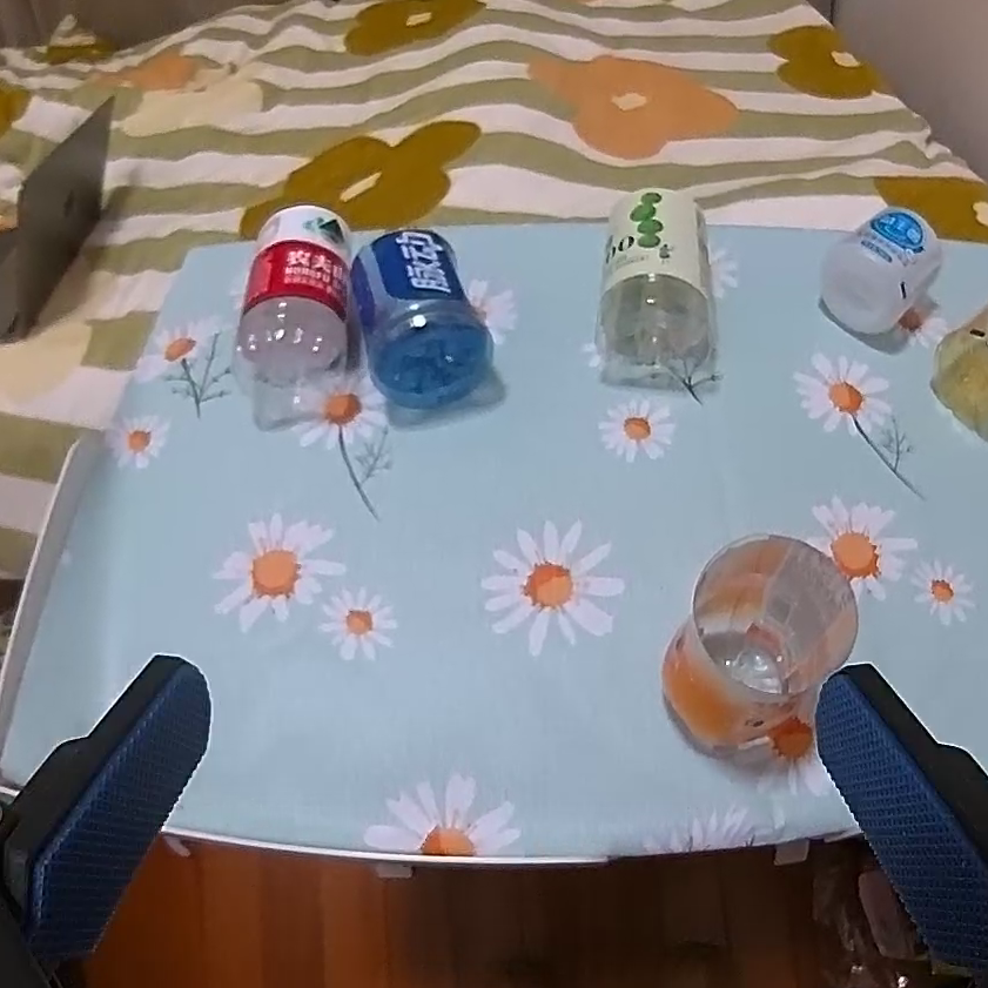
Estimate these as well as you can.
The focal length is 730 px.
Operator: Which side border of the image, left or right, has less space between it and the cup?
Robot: right
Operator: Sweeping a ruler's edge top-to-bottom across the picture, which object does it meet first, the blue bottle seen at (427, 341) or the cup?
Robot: the blue bottle
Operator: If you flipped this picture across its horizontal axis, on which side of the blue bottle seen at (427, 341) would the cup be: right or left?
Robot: right
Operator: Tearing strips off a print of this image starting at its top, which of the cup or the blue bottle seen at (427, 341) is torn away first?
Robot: the blue bottle
